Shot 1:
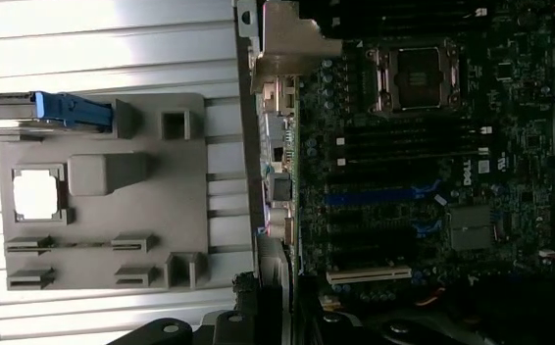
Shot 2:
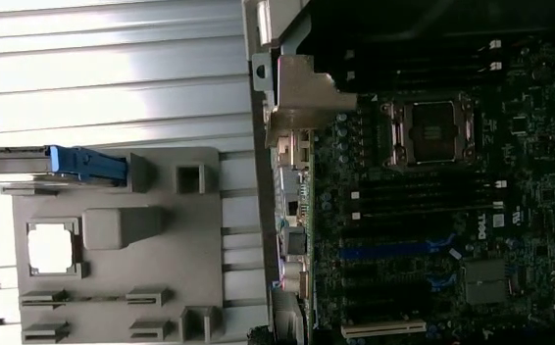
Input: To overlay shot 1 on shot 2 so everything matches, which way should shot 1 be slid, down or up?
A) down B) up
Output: A
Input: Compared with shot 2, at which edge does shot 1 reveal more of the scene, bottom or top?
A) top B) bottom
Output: B
